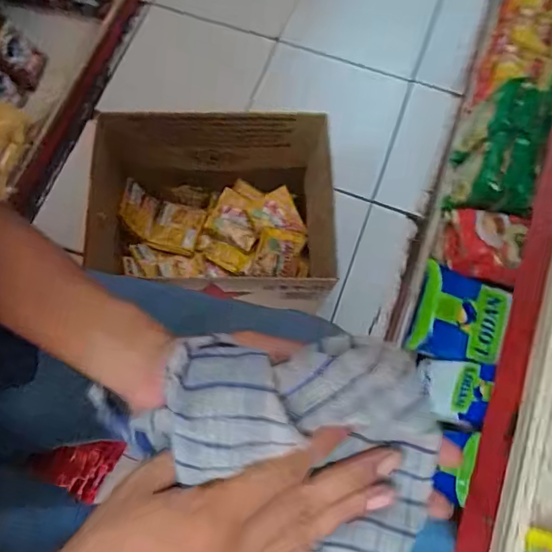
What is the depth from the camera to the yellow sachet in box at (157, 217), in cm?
79.5
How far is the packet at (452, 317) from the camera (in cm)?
71.3
